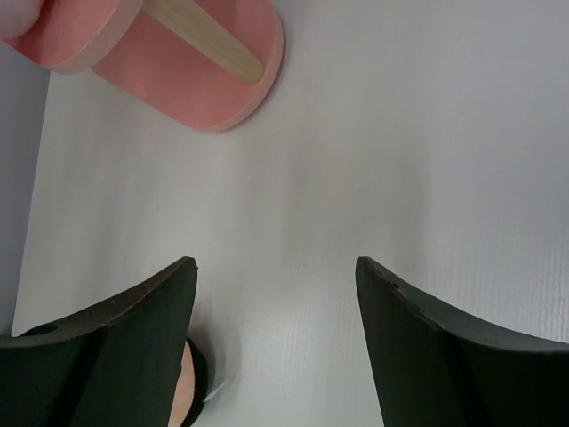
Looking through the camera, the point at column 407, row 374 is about 9 cm away.
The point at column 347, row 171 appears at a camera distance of 34 cm.
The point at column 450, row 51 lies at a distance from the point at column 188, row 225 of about 34 cm.
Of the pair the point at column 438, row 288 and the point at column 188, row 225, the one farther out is the point at column 188, row 225.
